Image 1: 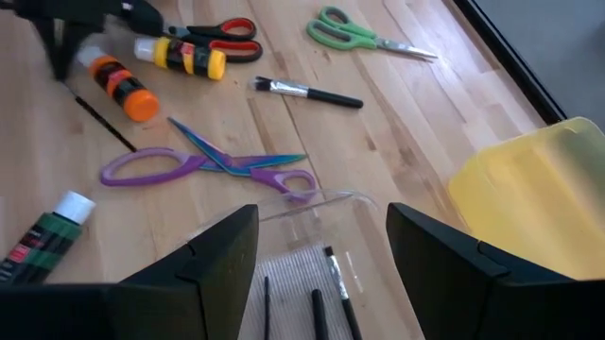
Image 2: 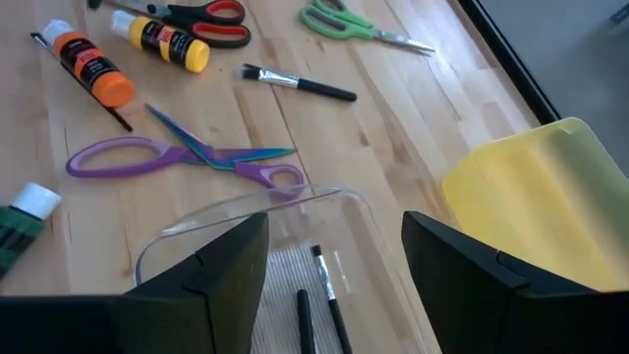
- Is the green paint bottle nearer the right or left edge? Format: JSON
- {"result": "left"}
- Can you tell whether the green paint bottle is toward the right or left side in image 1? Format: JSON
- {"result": "left"}
